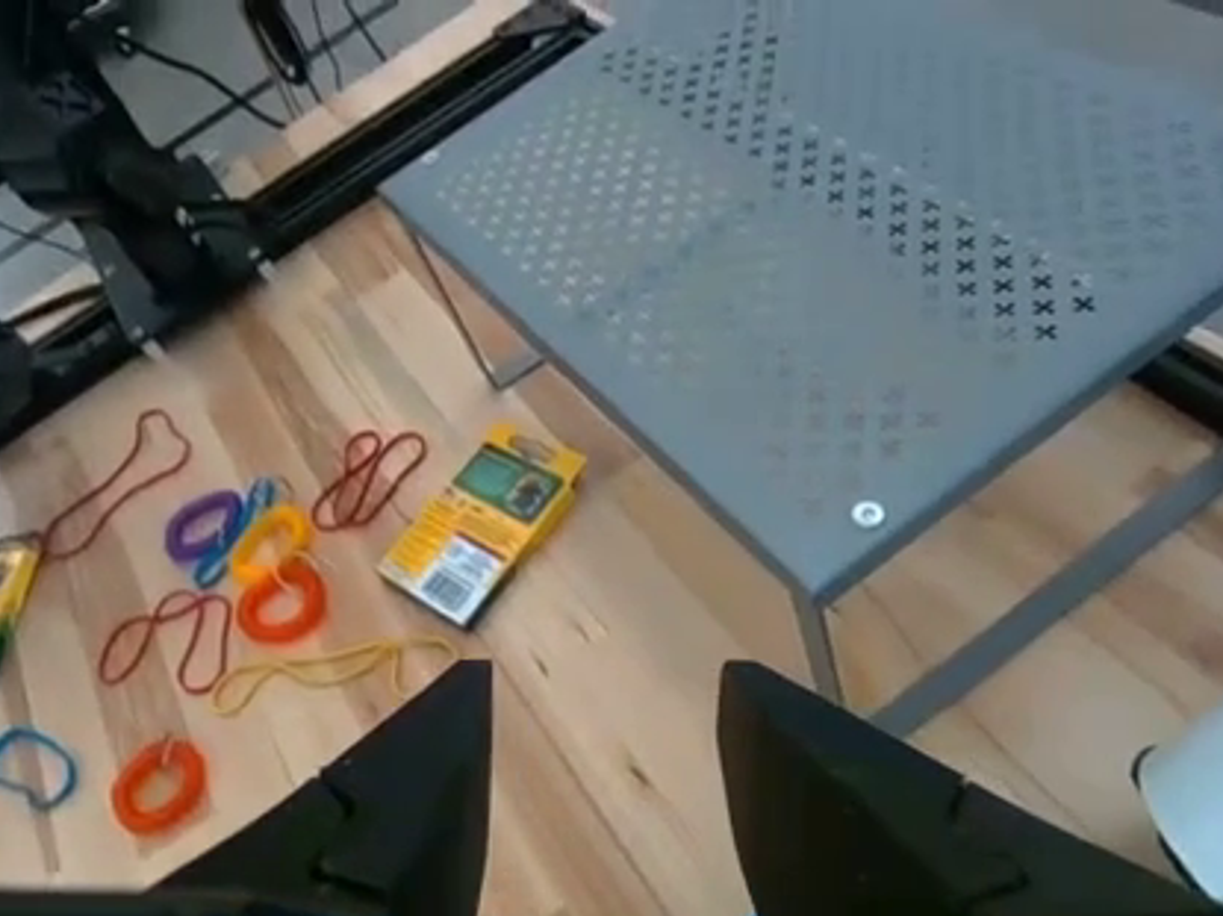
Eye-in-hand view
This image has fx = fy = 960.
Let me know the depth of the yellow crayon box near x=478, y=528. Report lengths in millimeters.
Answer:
About 524 millimeters.
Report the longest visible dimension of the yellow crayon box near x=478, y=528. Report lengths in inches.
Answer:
4.5 inches, roughly.
